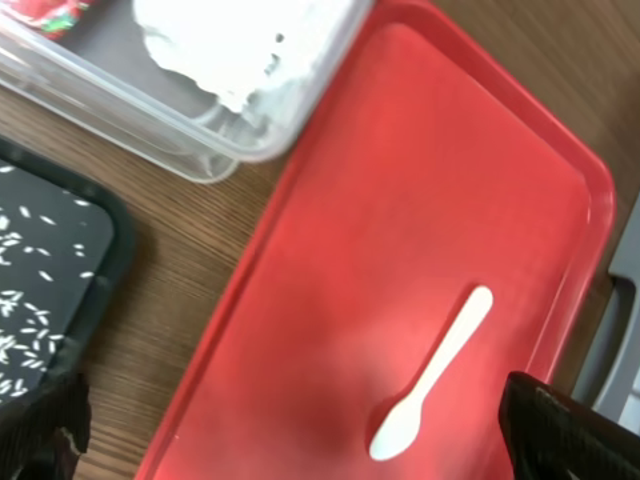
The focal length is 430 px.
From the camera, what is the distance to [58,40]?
21.7 centimetres

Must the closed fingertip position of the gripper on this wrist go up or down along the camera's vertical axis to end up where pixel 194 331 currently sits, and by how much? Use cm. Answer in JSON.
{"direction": "down", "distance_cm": 2.3}

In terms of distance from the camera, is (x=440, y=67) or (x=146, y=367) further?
(x=440, y=67)

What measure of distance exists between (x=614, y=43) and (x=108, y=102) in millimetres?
443

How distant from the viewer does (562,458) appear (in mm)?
77

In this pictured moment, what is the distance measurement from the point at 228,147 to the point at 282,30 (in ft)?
0.299

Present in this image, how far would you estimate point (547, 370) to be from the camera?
15.21 inches

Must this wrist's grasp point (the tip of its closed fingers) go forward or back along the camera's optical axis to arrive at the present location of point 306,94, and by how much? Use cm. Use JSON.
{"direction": "forward", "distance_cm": 7.7}

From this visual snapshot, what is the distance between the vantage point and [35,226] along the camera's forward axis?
22.1cm

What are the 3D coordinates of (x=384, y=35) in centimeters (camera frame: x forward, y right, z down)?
(30.4, 4.5, -14.3)

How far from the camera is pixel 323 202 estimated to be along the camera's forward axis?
11.55 inches

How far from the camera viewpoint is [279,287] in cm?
28.4

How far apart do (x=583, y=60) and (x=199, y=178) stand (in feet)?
1.186

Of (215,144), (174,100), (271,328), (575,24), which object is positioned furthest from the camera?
(575,24)

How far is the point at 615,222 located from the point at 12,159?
494 mm

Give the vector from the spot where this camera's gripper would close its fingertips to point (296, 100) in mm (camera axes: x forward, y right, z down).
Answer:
(77, -4, -89)

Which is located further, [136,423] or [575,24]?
[575,24]

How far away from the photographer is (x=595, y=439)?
6.8 cm

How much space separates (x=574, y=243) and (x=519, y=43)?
0.183m

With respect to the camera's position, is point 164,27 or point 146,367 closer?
point 164,27

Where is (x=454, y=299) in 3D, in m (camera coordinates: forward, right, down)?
(0.348, 0.106, 0.047)

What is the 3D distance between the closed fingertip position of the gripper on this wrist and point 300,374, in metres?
0.208

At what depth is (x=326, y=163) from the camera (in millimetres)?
292

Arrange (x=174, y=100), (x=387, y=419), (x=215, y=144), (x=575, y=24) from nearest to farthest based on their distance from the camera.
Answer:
(x=215, y=144)
(x=174, y=100)
(x=387, y=419)
(x=575, y=24)

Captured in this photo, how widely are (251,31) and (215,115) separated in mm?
55

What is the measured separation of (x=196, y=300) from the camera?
0.865 ft

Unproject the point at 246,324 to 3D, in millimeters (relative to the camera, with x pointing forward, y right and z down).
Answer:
(276, -48, 54)
